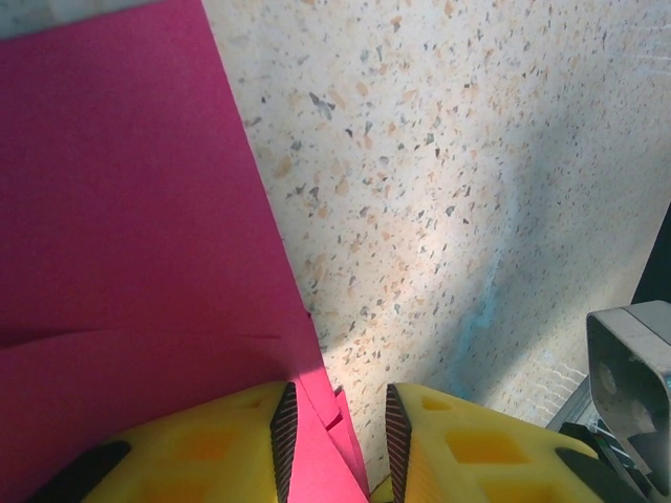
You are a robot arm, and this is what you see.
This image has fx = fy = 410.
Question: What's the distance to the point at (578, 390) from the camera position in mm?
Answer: 439 mm

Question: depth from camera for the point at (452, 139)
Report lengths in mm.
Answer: 109 mm

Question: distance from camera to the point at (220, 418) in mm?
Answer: 71 mm

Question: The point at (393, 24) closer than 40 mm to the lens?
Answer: no

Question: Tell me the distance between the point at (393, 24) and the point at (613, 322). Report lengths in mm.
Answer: 115 mm

